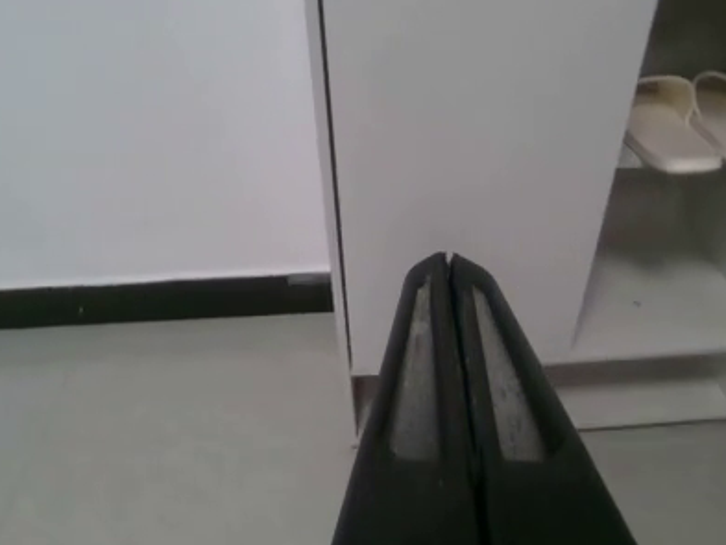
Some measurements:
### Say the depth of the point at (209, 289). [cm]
102.2

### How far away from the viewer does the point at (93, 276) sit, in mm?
1008

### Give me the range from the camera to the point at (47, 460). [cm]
85.9

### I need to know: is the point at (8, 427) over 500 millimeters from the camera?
Yes.

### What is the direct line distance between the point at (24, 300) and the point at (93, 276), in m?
0.122

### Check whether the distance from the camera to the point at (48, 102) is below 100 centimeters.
Yes.

